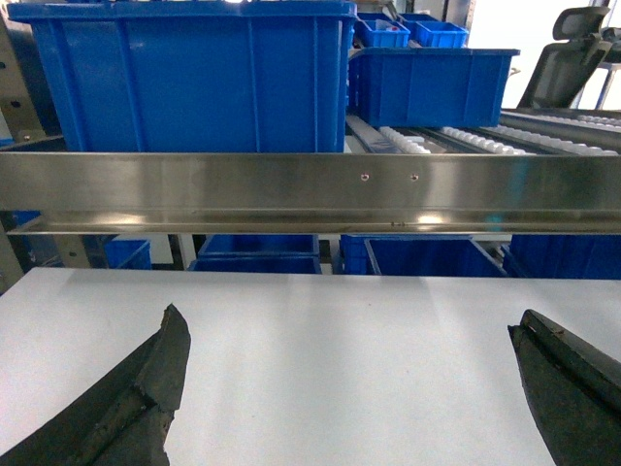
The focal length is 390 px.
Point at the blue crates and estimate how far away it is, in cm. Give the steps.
Pixel: (194, 83)
Endpoints: (45, 76), (347, 76)
Apparent size = 347 - 45 = 302 px
True size ≈ 33.4 cm
Distance = focal length · true size / apparent size = 390 · 33.4 / 302 = 43.1 cm
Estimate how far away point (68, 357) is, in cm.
43.0
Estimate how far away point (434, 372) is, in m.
0.42
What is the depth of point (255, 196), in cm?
47.0
